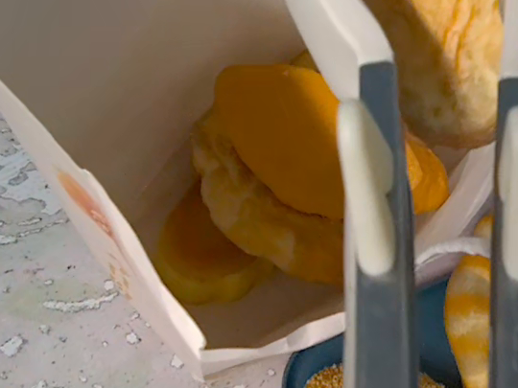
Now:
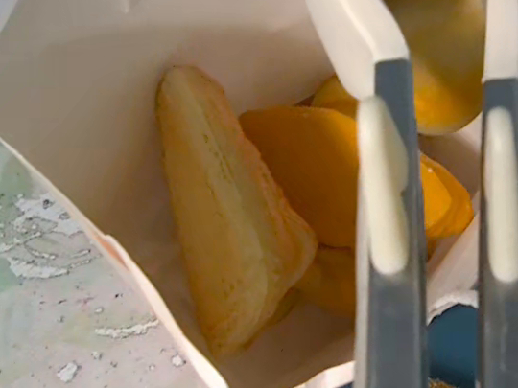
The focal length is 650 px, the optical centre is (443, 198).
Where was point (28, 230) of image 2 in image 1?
out of view
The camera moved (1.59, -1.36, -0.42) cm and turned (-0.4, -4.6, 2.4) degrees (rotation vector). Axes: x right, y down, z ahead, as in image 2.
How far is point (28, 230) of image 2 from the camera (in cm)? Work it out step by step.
In image 1: out of view, so can't triangulate
Estimated depth ≈ 42.2 cm
